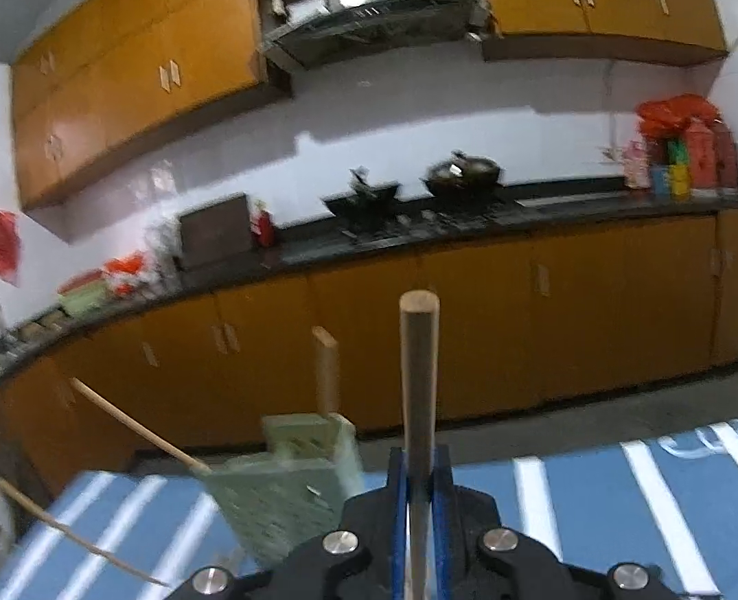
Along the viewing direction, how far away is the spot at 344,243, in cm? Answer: Maybe 156.1 centimeters.
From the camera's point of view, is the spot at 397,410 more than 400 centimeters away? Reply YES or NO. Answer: NO
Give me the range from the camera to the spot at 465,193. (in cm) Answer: It's roughly 154.3 centimeters from the lens.
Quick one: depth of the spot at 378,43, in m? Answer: It's 1.609 meters away.
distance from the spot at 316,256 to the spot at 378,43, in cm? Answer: That's roughly 101.2 centimeters.
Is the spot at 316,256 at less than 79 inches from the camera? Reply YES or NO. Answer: YES
